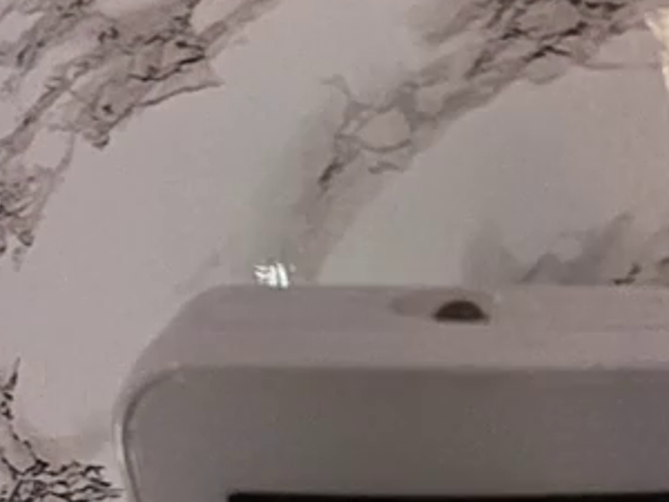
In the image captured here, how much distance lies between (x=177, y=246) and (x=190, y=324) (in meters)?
0.14

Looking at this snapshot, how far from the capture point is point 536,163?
0.15 meters

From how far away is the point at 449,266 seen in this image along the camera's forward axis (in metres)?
0.16

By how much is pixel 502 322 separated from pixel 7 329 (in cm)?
21.9

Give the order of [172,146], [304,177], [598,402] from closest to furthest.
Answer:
[598,402], [304,177], [172,146]

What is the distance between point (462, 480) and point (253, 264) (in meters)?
0.13

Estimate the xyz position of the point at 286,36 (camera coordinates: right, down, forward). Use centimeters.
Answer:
(-1.2, -5.0, 17.6)

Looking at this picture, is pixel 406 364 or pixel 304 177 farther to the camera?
pixel 304 177

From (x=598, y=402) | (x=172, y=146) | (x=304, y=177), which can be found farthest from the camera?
(x=172, y=146)

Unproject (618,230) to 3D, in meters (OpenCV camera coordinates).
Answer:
(0.053, -0.004, 0.138)

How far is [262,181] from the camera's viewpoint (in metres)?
0.18

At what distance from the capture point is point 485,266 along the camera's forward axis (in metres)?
0.15

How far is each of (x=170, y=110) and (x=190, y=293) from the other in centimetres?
4.8

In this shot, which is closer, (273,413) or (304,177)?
(273,413)

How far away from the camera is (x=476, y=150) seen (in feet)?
0.50

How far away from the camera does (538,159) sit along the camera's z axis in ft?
0.48

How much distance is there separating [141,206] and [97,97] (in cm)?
3.7

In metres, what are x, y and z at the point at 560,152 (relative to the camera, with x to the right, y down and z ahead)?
(0.043, -0.019, 0.144)

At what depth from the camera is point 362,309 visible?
6.5 centimetres

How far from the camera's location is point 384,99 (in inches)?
6.43

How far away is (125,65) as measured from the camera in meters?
0.20

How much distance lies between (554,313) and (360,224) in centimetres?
10.6

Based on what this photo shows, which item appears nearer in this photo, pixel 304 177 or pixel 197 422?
pixel 197 422
